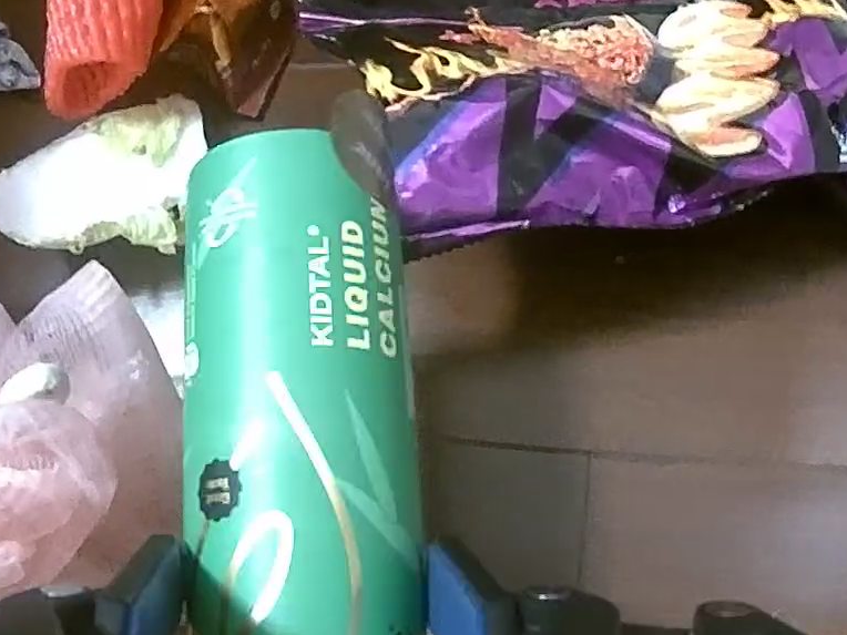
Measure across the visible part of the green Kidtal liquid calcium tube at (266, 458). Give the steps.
True span ~ 3.9 cm
Opposite edges: (182, 461), (418, 455)
Span in pixels = sqrt((418 - 182)**2 + (461 - 455)**2) = 236 px
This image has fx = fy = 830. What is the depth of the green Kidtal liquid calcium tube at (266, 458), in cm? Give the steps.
Depth = focal length * true span / span in pixels = 830 * 3.9 / 236 = 13.7 cm
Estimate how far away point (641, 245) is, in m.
0.27
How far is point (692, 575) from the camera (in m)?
0.24
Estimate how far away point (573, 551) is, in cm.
25.4
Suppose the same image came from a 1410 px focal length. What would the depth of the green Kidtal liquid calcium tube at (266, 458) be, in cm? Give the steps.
Depth = focal length * true span / span in pixels = 1410 * 3.9 / 236 = 23.3 cm
